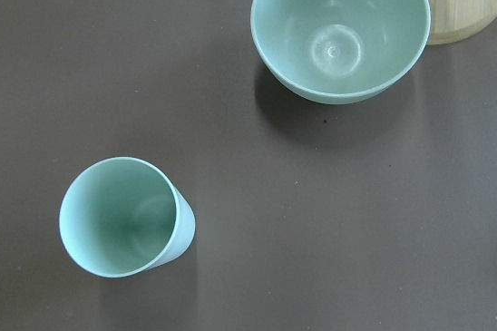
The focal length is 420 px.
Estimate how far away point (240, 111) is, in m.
0.36
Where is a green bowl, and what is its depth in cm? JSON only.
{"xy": [340, 23], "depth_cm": 36.5}
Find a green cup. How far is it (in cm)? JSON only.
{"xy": [127, 222], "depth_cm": 34.0}
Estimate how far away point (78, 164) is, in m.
0.36
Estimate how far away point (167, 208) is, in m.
0.35
